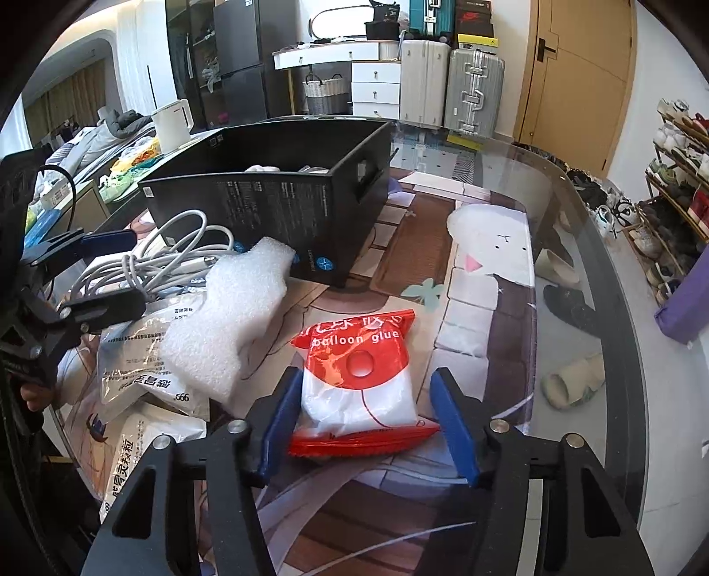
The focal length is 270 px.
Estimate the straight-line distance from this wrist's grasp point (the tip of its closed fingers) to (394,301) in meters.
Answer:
0.053

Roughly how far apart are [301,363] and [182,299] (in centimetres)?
7.2

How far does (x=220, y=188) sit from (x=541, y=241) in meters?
0.260

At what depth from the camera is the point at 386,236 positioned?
0.200m

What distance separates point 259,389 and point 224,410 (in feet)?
0.074

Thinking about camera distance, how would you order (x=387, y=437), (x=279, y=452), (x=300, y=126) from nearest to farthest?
1. (x=279, y=452)
2. (x=387, y=437)
3. (x=300, y=126)

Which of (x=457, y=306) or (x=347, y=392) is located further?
(x=457, y=306)

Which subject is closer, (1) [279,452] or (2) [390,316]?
(1) [279,452]

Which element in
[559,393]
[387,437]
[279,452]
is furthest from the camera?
[559,393]

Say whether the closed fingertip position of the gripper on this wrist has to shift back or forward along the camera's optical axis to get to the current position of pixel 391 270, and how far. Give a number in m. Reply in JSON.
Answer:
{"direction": "forward", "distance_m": 0.049}

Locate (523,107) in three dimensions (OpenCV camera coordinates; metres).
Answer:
(1.223, -1.575, 1.431)

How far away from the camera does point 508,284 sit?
0.171 meters

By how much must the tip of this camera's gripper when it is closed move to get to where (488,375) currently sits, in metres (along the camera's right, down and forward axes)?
(0.062, -0.001, 0.002)

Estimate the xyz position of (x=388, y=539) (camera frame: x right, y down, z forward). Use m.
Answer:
(0.008, 0.097, 0.083)

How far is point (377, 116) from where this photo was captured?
1582 mm

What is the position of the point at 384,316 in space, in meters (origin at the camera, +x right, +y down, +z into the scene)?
(0.008, 0.004, 0.127)

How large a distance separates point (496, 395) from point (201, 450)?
131 millimetres

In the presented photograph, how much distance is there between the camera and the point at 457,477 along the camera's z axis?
0.099 meters

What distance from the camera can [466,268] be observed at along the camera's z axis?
180 mm

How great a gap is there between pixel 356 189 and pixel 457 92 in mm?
1779

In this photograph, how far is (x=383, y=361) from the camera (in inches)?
4.38

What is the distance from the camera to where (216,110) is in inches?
72.71

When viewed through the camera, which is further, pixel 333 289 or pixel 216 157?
pixel 216 157

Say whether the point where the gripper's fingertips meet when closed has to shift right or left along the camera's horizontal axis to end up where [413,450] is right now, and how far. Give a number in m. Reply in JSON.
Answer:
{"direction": "right", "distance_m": 0.019}

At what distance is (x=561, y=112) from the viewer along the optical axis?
4.274 ft

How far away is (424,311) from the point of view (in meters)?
0.157

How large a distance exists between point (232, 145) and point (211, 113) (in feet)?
9.306
